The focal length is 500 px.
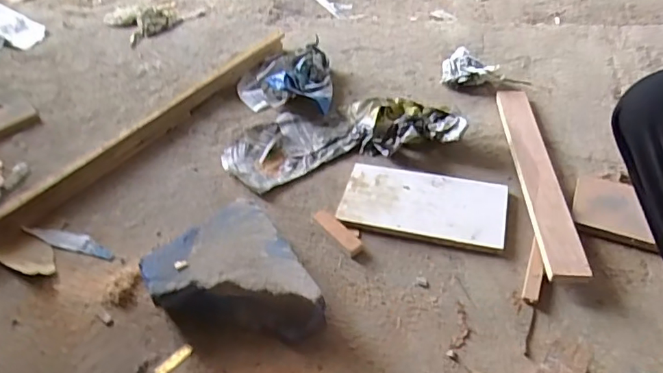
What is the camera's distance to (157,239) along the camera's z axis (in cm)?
86.3

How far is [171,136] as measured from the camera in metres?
1.038

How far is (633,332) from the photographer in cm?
69.0

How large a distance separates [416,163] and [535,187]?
0.705ft

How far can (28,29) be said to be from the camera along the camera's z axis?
4.508 feet

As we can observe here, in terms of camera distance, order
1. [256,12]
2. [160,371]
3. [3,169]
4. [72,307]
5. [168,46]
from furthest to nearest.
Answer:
1. [256,12]
2. [168,46]
3. [3,169]
4. [72,307]
5. [160,371]

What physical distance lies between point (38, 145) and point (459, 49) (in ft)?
3.077

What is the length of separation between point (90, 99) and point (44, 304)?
1.780ft

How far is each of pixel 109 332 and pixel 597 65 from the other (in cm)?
110.4

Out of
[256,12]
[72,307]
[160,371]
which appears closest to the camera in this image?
[160,371]

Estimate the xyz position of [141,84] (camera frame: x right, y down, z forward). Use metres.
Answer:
(-0.447, -0.239, 1.183)

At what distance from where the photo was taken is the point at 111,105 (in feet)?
3.737

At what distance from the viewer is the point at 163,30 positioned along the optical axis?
1.327 metres

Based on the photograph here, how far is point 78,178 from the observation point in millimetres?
953

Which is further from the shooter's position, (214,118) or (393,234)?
(214,118)

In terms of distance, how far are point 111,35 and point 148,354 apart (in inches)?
37.21

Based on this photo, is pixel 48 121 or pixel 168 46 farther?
pixel 168 46

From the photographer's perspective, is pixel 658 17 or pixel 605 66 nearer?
pixel 605 66

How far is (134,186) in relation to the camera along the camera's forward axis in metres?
0.946

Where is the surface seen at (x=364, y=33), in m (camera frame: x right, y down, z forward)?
(0.083, -0.390, 1.283)

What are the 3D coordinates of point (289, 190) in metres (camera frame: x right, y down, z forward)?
(-0.076, 0.008, 0.914)

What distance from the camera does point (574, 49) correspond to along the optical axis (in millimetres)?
1186

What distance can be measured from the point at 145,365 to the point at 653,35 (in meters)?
1.257
